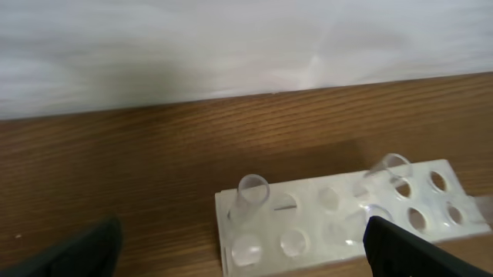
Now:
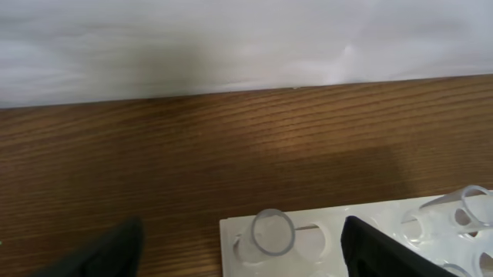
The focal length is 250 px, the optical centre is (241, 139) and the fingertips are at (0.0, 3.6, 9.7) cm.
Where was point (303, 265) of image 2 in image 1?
[280, 222]
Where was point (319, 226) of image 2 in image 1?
[291, 195]
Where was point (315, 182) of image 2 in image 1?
[294, 172]
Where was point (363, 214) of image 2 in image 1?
[324, 185]
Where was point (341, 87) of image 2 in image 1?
[313, 91]
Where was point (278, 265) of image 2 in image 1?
[262, 223]
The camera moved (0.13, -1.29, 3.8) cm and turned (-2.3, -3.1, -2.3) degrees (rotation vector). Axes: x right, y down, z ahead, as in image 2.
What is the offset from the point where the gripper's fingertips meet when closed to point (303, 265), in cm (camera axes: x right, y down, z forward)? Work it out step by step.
Same point in image 1: (280, 222)
Lens distortion: small
Corrected for the turn = (280, 222) rotated by (2.3, 3.1, 2.3) degrees = (290, 213)
Parallax in y = 213 - 265 = -52 px
Pixels from centre = 213 - 139 = 74 px
Depth = (focal length * move down - pixels from centre * move ahead) / parallax = (250 * (-1.29) - 74 * 3.8) / (-52) = (-322.5 - 281.2) / (-52) = -603.7 / (-52) = 11.6 cm
Right of the camera = (x - centre x) * depth / focal length = (303 - 241) * 11.6 / 250 = 2.9 cm
Down from the camera = (y - centre y) * depth / focal length = (265 - 139) * 11.6 / 250 = 5.8 cm
Offset = (right, down, depth) - fingertips = (2.9, 5.8, 11.6) - (0.0, 3.6, 9.7) = (2.9, 2.2, 1.9) cm
Would closing now pinch that exact spot? no
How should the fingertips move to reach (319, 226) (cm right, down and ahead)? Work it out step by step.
Same point in image 1: (291, 195)
Lens distortion: small
Corrected for the turn = (291, 195) rotated by (2.3, 3.1, 2.3) degrees = (303, 187)
Parallax in y = 187 - 226 = -39 px
Pixels from centre = 187 - 139 = 48 px
Depth = (focal length * move down - pixels from centre * move ahead) / parallax = (250 * (-1.29) - 48 * 3.8) / (-39) = (-322.5 - 182.4) / (-39) = -504.9 / (-39) = 12.9 cm
Right of the camera = (x - centre x) * depth / focal length = (319 - 241) * 12.9 / 250 = 4.0 cm
Down from the camera = (y - centre y) * depth / focal length = (226 - 139) * 12.9 / 250 = 4.5 cm
Offset = (right, down, depth) - fingertips = (4.0, 4.5, 12.9) - (0.0, 3.6, 9.7) = (4.0, 0.9, 3.2) cm
Would closing now pinch that exact spot? no
